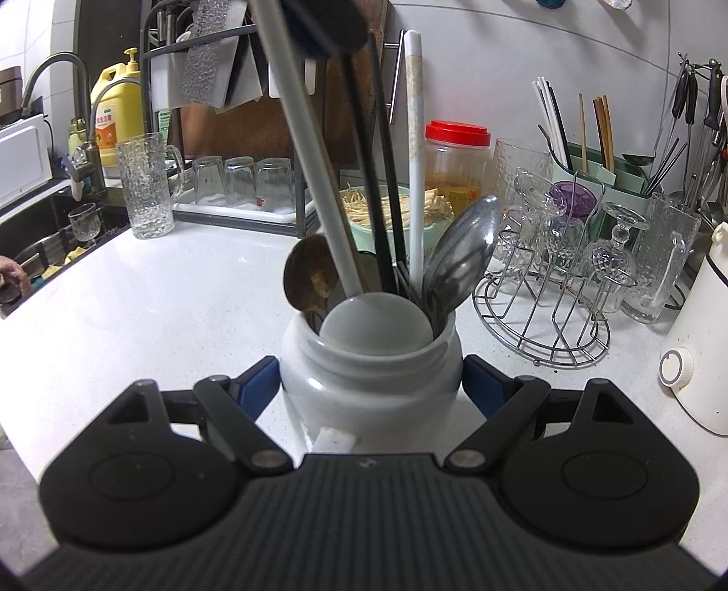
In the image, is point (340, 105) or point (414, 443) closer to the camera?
point (414, 443)

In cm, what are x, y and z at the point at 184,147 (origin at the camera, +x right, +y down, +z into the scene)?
(-34.5, -24.8, 53.2)

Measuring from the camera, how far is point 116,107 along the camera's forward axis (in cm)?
61.4

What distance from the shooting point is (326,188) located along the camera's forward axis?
0.081 metres

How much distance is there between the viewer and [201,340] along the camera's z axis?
28.1cm

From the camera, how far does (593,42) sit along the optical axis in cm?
32.8

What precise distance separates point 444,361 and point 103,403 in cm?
27.3

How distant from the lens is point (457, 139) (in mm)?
402

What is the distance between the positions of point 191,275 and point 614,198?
0.543 meters

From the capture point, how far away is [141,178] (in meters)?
0.406

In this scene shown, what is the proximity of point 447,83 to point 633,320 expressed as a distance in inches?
16.98

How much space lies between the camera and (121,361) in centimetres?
24.4

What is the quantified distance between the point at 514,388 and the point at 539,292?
0.290 m

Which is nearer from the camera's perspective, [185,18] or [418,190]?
[418,190]

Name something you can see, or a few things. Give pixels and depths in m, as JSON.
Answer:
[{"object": "table", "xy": [159, 309], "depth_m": 0.310}]

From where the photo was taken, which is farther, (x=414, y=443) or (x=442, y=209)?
(x=442, y=209)

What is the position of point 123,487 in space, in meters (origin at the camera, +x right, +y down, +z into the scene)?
(-0.043, 0.037, 0.039)

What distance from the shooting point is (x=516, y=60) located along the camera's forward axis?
0.391 meters
